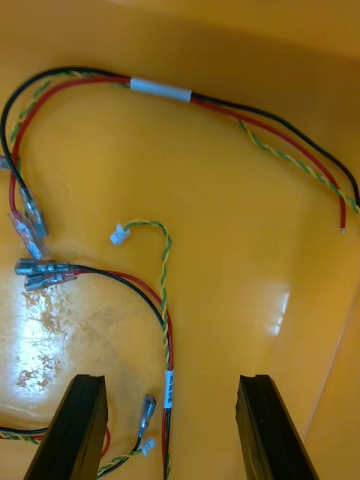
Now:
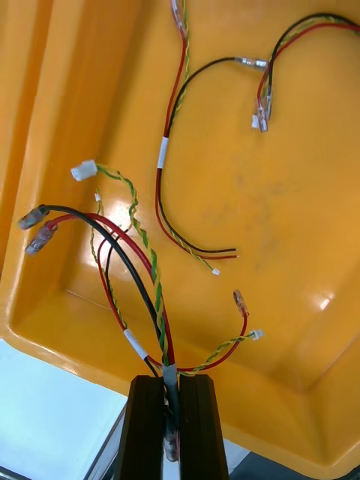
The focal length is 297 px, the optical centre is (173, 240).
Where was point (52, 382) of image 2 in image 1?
out of view
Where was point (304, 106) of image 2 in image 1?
[96, 198]
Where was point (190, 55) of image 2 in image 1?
out of view
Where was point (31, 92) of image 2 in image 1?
out of view
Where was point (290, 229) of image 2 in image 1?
[153, 360]
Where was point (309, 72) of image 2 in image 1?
[80, 151]
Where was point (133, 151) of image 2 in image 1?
out of view
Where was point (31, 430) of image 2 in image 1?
out of view
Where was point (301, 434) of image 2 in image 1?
out of view
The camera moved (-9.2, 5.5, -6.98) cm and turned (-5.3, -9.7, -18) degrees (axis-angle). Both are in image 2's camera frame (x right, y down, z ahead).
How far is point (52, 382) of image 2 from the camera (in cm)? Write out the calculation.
In image 1: out of view, so can't triangulate
Depth ≈ 33.2 cm
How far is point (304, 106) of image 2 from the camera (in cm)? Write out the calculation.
In image 1: (96, 198)
Lens distortion: small
With the camera's turn undone = (96, 198) rotated by (5.3, 9.7, 18) degrees = (167, 157)
Parallax in x = 167 − 304 = -137 px
Pixels from centre = 167 − 173 = -6 px
Depth = (focal length × move right − pixels from centre × move ahead) / parallax = (297 × (-9.2) − (-6) × (-6.98)) / (-137) = (-2732.4 − 41.88) / (-137) = -2774.28 / (-137) = 20.3 cm
